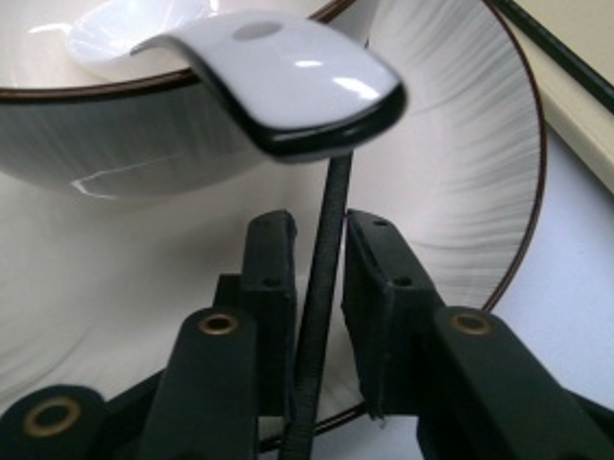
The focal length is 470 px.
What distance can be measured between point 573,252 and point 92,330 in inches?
5.25

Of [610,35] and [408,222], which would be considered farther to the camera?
[610,35]

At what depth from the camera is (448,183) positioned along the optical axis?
5.31 inches

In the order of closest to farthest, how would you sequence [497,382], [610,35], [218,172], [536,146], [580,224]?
[497,382]
[218,172]
[536,146]
[580,224]
[610,35]

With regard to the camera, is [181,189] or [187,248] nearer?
[181,189]

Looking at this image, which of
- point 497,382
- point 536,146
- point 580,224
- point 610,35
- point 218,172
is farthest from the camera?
point 610,35

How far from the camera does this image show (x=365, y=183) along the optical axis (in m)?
0.141

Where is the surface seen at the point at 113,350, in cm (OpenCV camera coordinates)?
(-4.8, 3.0, 11.3)

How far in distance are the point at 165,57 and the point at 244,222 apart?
0.224 ft

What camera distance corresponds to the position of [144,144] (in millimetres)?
76

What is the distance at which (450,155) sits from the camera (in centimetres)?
13.9

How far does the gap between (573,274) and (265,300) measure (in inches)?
4.02

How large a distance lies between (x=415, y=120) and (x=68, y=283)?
0.367 feet

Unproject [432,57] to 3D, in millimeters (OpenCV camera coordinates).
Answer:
(40, -55, 152)

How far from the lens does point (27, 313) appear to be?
0.373 feet

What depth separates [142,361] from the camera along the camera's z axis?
11.3 cm

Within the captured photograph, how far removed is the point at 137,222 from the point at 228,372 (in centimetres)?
8.3

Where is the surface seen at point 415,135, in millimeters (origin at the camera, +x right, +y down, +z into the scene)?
(33, -29, 146)

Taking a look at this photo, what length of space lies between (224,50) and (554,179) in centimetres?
13.0

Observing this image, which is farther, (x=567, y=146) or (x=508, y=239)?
(x=567, y=146)

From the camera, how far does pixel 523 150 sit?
0.120 meters

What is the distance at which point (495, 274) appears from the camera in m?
0.103

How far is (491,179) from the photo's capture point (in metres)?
0.125
